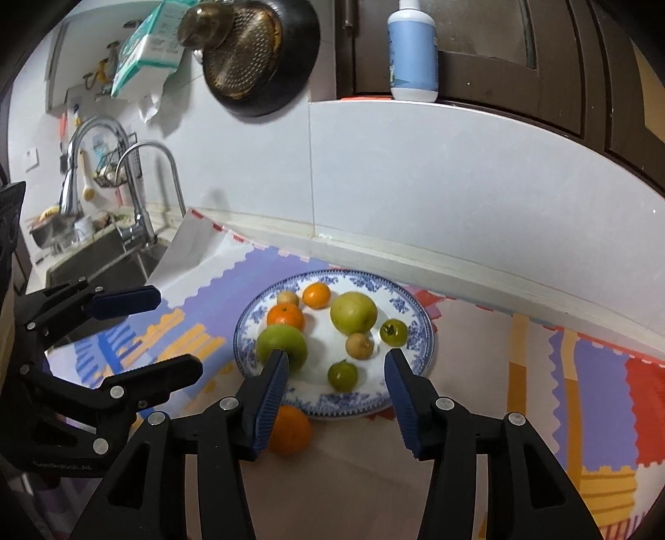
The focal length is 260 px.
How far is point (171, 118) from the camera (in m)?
0.399
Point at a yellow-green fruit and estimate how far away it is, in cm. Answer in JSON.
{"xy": [287, 338], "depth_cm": 21.7}
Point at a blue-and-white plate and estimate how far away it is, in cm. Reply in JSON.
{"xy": [310, 392], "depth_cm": 21.4}
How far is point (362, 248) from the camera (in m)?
0.358
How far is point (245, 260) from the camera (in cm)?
42.0
